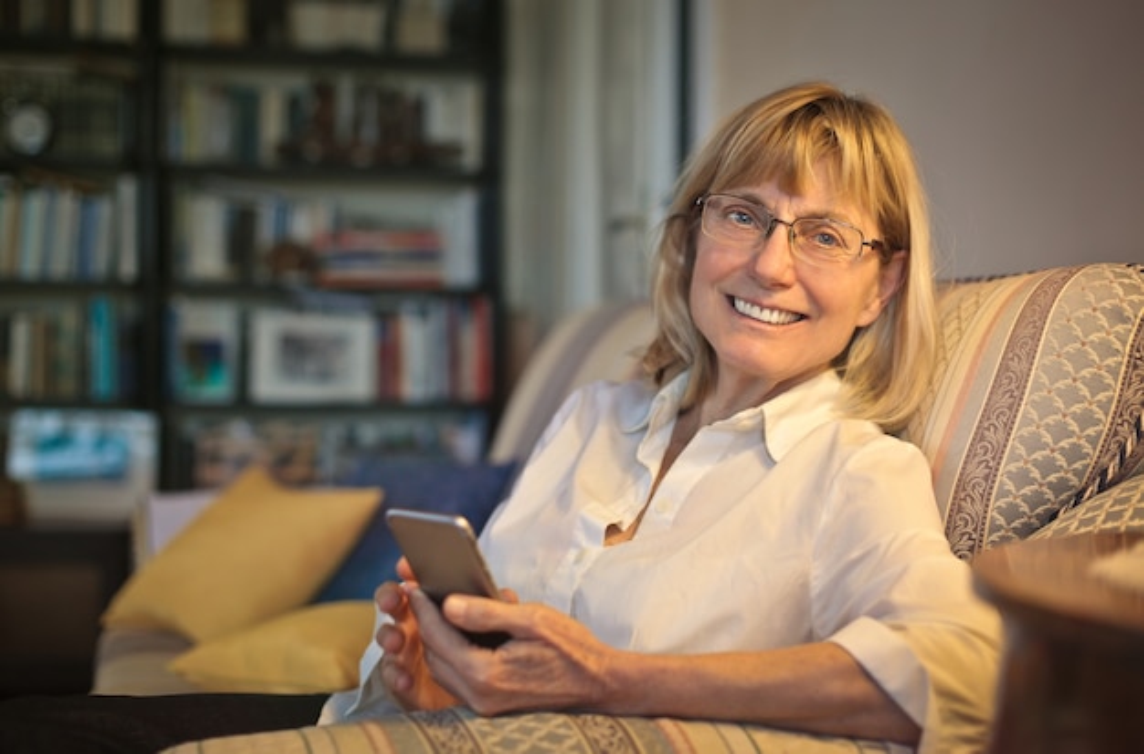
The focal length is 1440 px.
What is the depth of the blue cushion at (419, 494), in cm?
239.3
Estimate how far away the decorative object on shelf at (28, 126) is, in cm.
423.0
